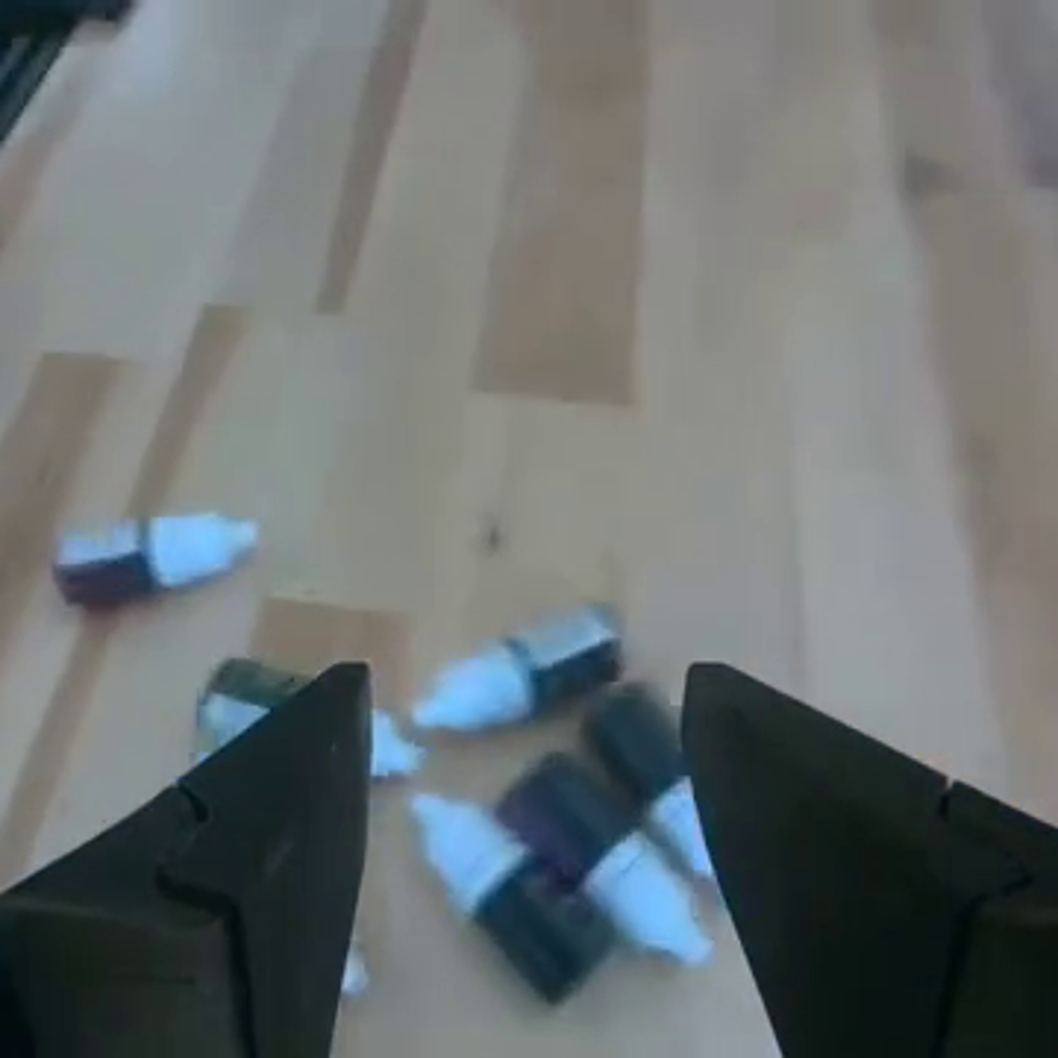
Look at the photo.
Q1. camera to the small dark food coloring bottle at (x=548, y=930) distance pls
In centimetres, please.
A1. From where the picture was taken, the small dark food coloring bottle at (x=548, y=930) is about 18.1 centimetres away.

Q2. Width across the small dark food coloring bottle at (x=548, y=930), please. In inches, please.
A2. The true width of the small dark food coloring bottle at (x=548, y=930) is 0.7 inches.

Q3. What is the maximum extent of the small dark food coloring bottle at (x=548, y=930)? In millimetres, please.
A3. The length of the small dark food coloring bottle at (x=548, y=930) is about 48 millimetres.

